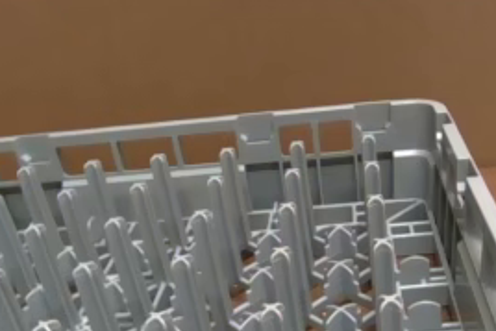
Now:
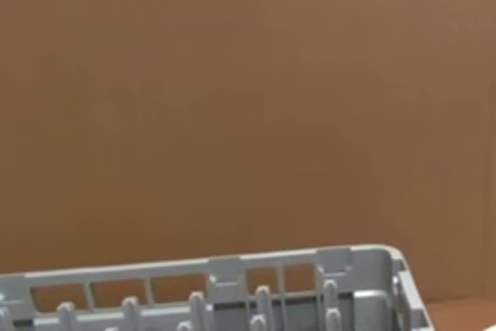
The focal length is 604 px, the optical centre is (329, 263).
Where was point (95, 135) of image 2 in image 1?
out of view
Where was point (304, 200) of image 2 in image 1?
[340, 54]
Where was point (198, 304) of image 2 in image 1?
[230, 161]
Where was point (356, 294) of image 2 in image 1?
[395, 154]
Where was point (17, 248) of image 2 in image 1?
[41, 111]
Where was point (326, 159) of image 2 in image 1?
[364, 6]
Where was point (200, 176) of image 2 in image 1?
[228, 28]
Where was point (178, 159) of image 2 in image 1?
[203, 9]
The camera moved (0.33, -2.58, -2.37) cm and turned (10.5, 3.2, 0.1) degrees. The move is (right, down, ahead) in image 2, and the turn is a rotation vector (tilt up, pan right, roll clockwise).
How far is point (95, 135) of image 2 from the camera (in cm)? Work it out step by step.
Match in image 1: out of view, so can't triangulate
Depth ~ 58.2 cm
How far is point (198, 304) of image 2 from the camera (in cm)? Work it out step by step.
Match in image 1: (230, 161)
Lens distortion: small
Corrected for the turn = (230, 161) rotated by (-10.5, -3.2, -0.1) degrees = (196, 272)
Parallax in y = 272 - 304 = -32 px
Pixels from centre = 272 - 263 = 9 px
Depth = (focal length * move down - pixels from centre * move ahead) / parallax = (604 * (-2.58) - 9 * (-2.37)) / (-32) = (-1558.32 - (-21.33)) / (-32) = -1536.99 / (-32) = 48.0 cm
